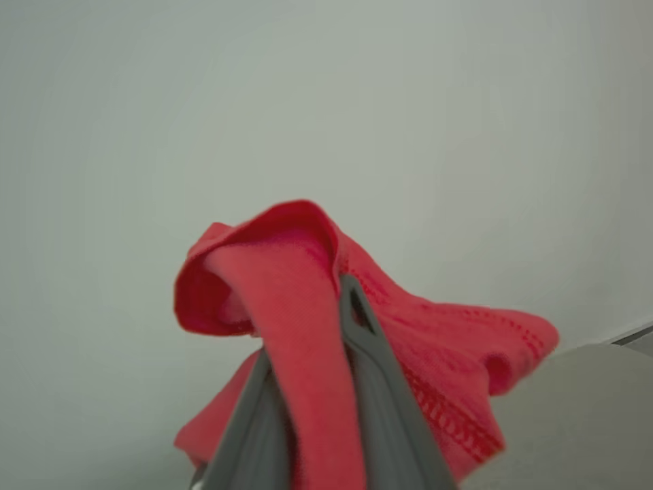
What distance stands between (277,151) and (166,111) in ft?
0.487

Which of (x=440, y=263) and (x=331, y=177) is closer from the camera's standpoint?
(x=331, y=177)

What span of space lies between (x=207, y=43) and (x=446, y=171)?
0.420 metres

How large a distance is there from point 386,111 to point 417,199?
166 millimetres

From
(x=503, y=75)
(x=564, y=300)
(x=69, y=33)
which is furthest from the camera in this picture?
(x=564, y=300)

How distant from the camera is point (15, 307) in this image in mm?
430

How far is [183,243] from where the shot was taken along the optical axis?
0.475 m

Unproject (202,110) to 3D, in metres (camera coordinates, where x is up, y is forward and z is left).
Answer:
(0.170, 0.411, 0.157)

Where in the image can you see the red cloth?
[459, 340]

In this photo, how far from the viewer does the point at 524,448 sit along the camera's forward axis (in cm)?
42.0

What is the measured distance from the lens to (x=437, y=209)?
2.013 feet

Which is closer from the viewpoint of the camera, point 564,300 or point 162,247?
point 162,247

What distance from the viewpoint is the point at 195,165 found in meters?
0.439

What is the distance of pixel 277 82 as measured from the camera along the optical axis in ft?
1.403

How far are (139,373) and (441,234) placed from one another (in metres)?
0.574

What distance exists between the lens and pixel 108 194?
0.417 m

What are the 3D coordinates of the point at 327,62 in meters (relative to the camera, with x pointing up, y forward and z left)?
(0.245, 0.442, -0.001)

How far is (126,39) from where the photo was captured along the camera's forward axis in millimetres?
353
